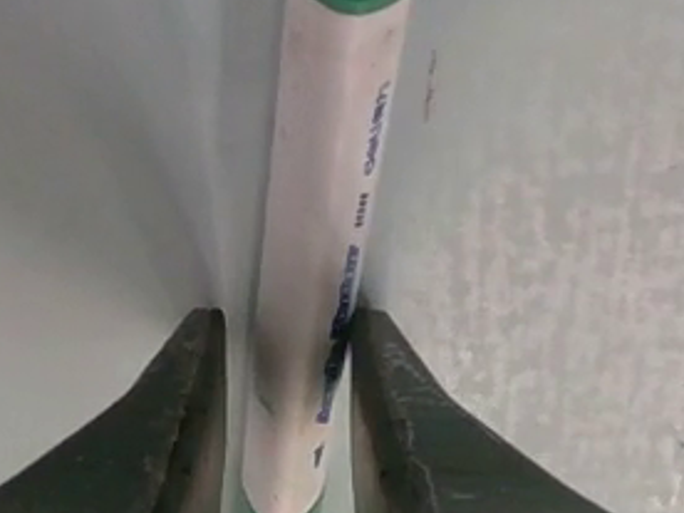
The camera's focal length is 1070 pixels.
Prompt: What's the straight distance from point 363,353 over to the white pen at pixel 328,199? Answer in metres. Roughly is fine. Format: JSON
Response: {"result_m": 0.02}

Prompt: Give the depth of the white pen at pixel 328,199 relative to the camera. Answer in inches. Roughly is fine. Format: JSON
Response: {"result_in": 5}

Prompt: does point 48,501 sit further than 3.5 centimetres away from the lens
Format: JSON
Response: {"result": true}

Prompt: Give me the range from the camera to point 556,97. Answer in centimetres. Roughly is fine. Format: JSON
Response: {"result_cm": 13}

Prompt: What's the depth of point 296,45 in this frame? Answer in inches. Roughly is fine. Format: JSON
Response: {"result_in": 5}

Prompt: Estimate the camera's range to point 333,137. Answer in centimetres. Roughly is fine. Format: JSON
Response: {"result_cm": 12}

